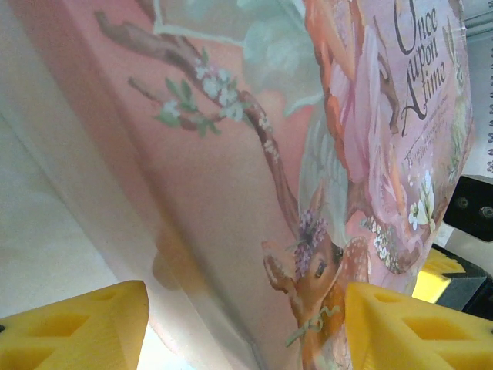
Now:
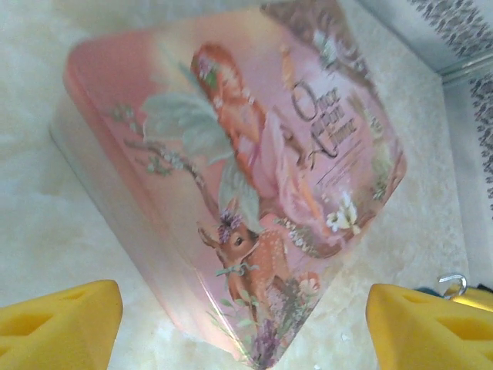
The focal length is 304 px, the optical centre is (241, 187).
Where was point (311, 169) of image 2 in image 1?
[402, 134]
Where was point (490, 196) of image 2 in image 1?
[489, 170]
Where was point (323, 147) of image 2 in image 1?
[416, 101]
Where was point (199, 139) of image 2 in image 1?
[273, 55]
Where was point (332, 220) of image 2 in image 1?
[413, 214]
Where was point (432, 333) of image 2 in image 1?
on the gripper
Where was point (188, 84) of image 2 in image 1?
out of view
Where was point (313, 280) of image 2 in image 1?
hidden
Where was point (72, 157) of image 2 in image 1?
out of view
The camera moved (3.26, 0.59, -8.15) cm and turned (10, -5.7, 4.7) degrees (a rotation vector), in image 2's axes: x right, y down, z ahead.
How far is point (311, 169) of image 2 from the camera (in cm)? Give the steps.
Match in image 1: (402, 134)
Lens distortion: small
With the camera's turn undone = (402, 134) rotated by (-10, 5.7, -4.7) degrees = (436, 171)
Parallax in x = 436 - 311 = 125 px
Pixels from centre = 436 - 241 = 195 px
Depth = (focal length * move right - pixels from centre * move ahead) / parallax = (304 * 3.26 - 195 * (-8.15)) / 125 = (991.04 - (-1589.25)) / 125 = 2580.29 / 125 = 20.6 cm
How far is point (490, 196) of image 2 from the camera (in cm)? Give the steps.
Match in image 1: (489, 170)
Lens distortion: small
With the camera's turn undone = (489, 170) rotated by (-10, 5.7, -4.7) degrees = (544, 201)
Parallax in x = 544 - 490 = 54 px
Pixels from centre = 544 - 241 = 303 px
Depth = (focal length * move right - pixels from centre * move ahead) / parallax = (304 * 3.26 - 303 * (-8.15)) / 54 = (991.04 - (-2469.45)) / 54 = 3460.49 / 54 = 64.1 cm
